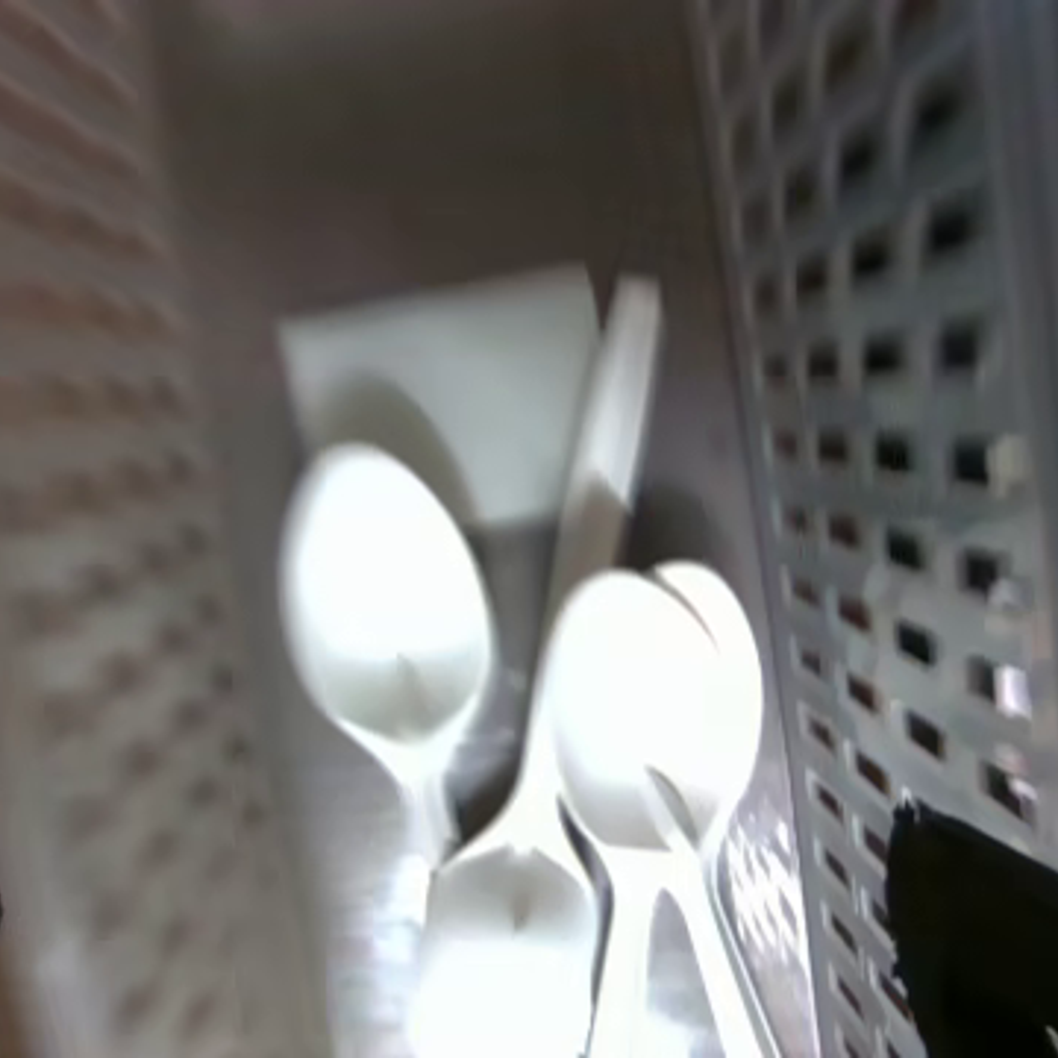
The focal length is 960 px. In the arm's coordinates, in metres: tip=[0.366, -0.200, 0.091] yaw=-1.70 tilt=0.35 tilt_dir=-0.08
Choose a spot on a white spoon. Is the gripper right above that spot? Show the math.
White spoon: at (383, 592)
Where the gripper would land: (432, 643)
Error right in the picture ≈ -0.010 m
Error up in the picture ≈ 0.010 m
Picture right, in the arm's axes = (cos(yaw), sin(yaw)) = (cos(-1.70), sin(-1.70)) = (-0.129, -0.992)
Picture up, in the arm's axes = (-sin(yaw), cos(yaw)) = (0.992, -0.129)
Move = error right × picture right + error up × picture up = -0.010 × (-0.129, -0.992) + 0.010 × (0.992, -0.129) = (0.011, 0.009) m
New position = tip + move = (0.366, -0.200) + (0.011, 0.009) = (0.377, -0.191) m
Distance to move = √(0.011² + 0.009²) = 0.014 m
Lined up (within 0.02 m)? 0.014 < 0.02, so yes
